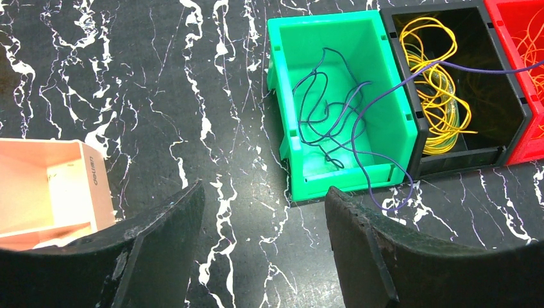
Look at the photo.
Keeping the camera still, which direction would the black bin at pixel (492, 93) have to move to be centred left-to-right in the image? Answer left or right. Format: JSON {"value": "left"}
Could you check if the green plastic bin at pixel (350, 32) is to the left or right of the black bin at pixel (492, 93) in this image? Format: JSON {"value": "left"}
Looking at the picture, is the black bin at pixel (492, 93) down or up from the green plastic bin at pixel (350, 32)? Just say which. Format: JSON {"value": "down"}
